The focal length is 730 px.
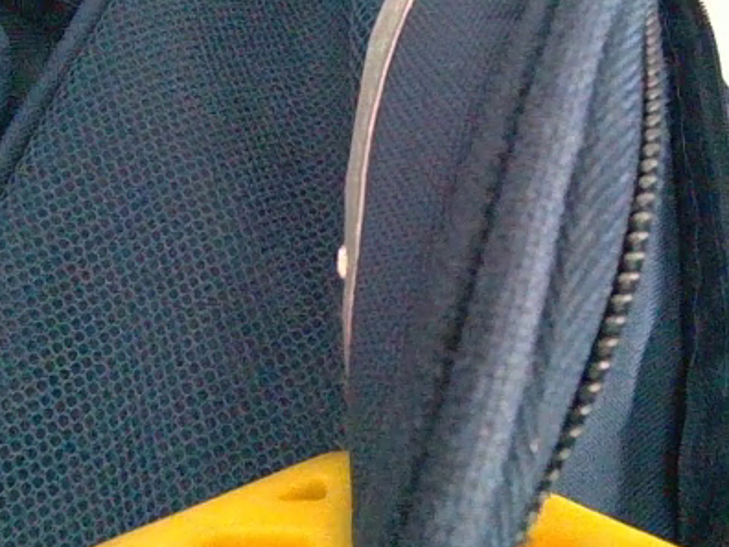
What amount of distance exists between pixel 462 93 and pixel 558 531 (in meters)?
0.048

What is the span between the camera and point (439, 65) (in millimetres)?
88

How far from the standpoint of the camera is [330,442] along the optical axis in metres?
0.130

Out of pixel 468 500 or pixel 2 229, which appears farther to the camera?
pixel 2 229

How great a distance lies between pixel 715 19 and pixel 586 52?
0.408m

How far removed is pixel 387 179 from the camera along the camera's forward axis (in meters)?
0.086

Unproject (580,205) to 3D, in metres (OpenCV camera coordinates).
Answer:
(0.021, -0.007, 0.069)

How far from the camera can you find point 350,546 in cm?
6.8

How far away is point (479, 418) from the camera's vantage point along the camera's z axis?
0.203 ft

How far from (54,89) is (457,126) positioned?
92 millimetres

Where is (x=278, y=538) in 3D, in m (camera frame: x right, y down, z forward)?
(-0.008, 0.026, 0.073)

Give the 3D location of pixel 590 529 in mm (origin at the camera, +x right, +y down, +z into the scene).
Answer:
(22, 25, 71)

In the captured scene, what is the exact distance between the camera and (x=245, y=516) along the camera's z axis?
0.245ft

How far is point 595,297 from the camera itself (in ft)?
0.221

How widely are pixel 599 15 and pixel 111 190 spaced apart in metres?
0.096

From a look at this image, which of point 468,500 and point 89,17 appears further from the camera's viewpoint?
point 89,17

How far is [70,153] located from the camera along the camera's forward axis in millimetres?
136

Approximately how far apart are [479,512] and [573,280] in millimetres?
22

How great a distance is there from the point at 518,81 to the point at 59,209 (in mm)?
93

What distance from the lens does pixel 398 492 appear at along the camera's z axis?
62 mm
